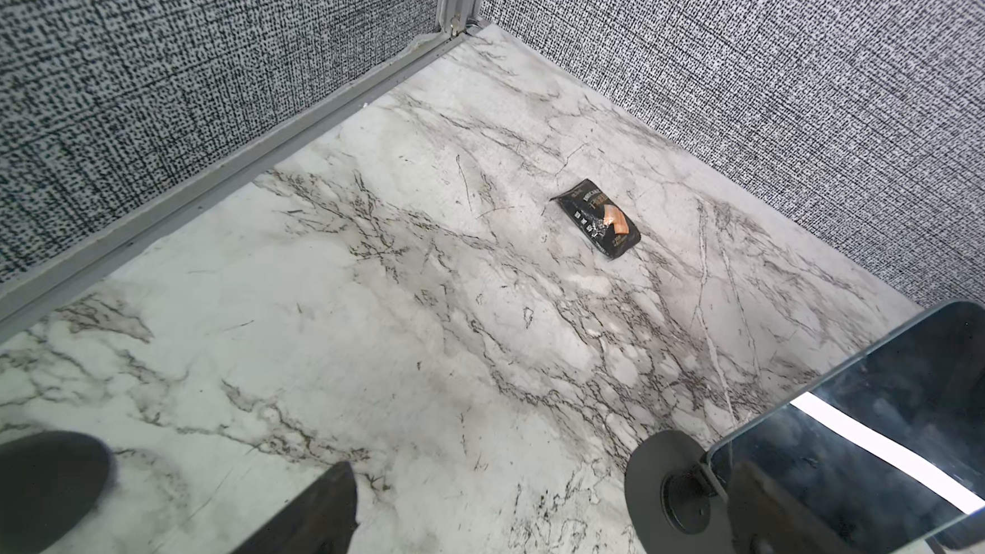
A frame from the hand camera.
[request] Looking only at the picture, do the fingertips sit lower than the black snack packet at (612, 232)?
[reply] Yes.
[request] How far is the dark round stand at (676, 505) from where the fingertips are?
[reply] The gap is 19.3 centimeters.
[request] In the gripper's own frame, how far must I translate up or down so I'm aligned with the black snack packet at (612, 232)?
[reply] It's 3.7 centimeters down.
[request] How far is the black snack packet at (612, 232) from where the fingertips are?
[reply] The gap is 25.4 centimeters.
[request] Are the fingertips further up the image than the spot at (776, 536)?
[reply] Yes.
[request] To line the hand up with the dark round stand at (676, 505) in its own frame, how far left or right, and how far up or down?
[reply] Shift 8.8 centimeters right and 14.8 centimeters down.
